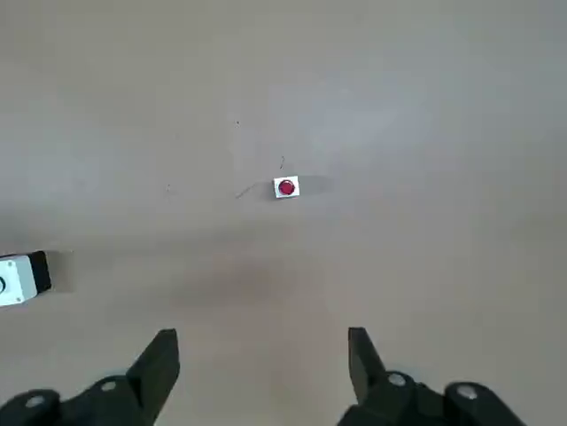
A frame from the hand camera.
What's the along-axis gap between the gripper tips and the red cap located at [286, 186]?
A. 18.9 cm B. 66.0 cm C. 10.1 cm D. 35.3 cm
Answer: D. 35.3 cm
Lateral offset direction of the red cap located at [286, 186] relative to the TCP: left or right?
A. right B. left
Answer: A. right
